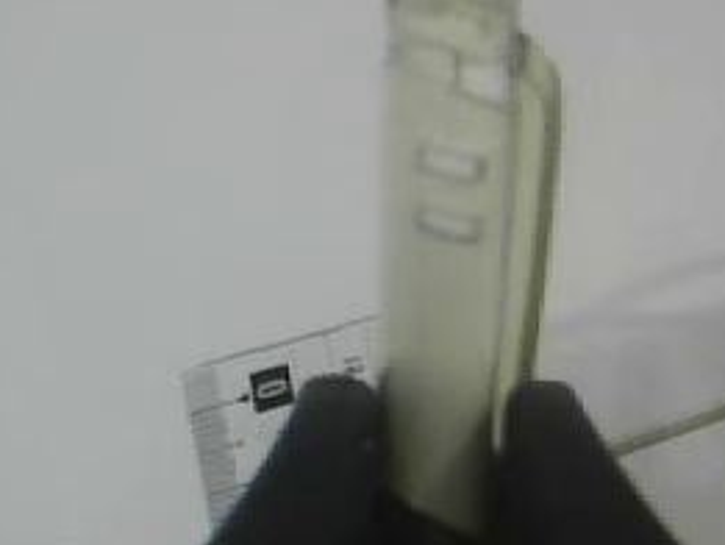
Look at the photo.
(1) Range to the upright pen at (451, 221)? Roughly is fine.
Solution: 107 mm
(2) I need to know: is pixel (381, 412) nearer the camera than pixel (656, 218) is? Answer yes or no.
Solution: yes
(3) How far from the camera would you say pixel (448, 73) is? Roughly is fine.
Solution: 104 mm
(4) Tell me how far into the scene pixel (656, 221) sits, measured from the camera. Roughly is fine.
Solution: 427 mm
(5) Distance from the upright pen at (451, 221) to pixel (381, 412)? Roughly is fine.
Solution: 17 mm
